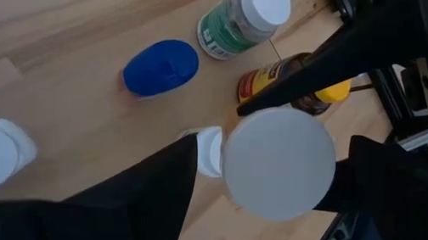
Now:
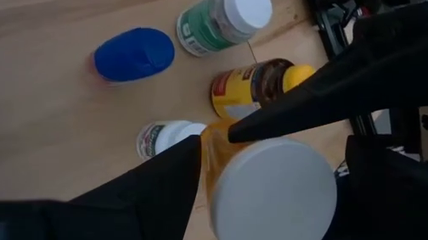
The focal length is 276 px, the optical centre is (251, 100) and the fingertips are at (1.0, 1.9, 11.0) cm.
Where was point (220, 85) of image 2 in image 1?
[246, 86]
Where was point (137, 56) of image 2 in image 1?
[163, 68]
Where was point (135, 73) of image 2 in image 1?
[162, 85]
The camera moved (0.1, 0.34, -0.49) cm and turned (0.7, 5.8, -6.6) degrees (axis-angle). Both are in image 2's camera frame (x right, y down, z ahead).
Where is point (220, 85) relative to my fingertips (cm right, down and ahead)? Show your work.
In image 1: (246, 86)
Lens distortion: small
With the camera's turn undone = (246, 86) rotated by (-0.7, -5.8, 6.6) degrees = (219, 87)
Disparity in y = 87 - 85 = 2 px, too small to triangulate
Depth by eye ≈ 34.7 cm
Right of the camera = (x - centre x) * depth / focal length = (220 - 251) * 34.7 / 276 = -3.9 cm
Down from the camera = (y - centre y) * depth / focal length = (85 - 100) * 34.7 / 276 = -1.9 cm
From the fingertips = (right, down, depth) - fingertips = (-3.9, -1.9, 34.7) - (1.0, 1.9, 11.0) = (-4.9, -3.8, 23.7) cm
Would closing now pinch that exact spot? no
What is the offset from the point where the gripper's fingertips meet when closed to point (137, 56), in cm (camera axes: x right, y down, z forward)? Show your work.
In image 1: (163, 68)
Lens distortion: small
With the camera's turn undone = (163, 68) rotated by (-0.7, -5.8, 6.6) degrees = (136, 58)
Disparity in y = 58 - 56 = 2 px, too small to triangulate
Depth by eye ≈ 21.5 cm
Right of the camera = (x - centre x) * depth / focal length = (137 - 251) * 21.5 / 276 = -8.9 cm
Down from the camera = (y - centre y) * depth / focal length = (56 - 100) * 21.5 / 276 = -3.4 cm
From the fingertips = (right, down, depth) - fingertips = (-8.9, -3.4, 21.5) - (1.0, 1.9, 11.0) = (-9.9, -5.3, 10.5) cm
Would closing now pinch that exact spot? no
